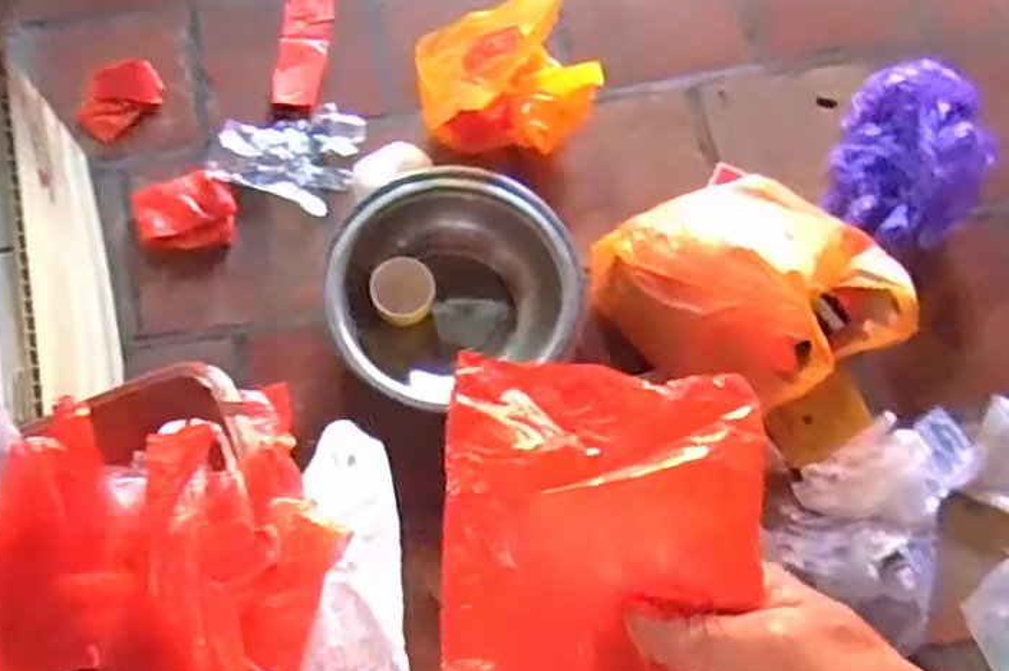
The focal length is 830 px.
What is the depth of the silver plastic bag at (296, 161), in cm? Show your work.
Edges: (218, 131), (351, 184)
Actual span ≈ 22.8 cm
Apparent span = √((351 - 218)² + (184 - 131)²) = 143 px
Distance from the camera = focal length · actual span / apparent span = 830 · 22.8 / 143 = 132.3 cm
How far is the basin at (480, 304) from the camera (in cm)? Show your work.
Edges: (322, 288), (586, 288)
Actual span ≈ 37.8 cm
Apparent span = 586 - 322 = 264 px
Distance from the camera = focal length · actual span / apparent span = 830 · 37.8 / 264 = 118.8 cm
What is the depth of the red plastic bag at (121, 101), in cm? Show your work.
Edges: (79, 126), (155, 67)
Actual span ≈ 15.9 cm
Apparent span = √((155 - 79)² + (126 - 67)²) = 96 px
Distance from the camera = focal length · actual span / apparent span = 830 · 15.9 / 96 = 137.5 cm
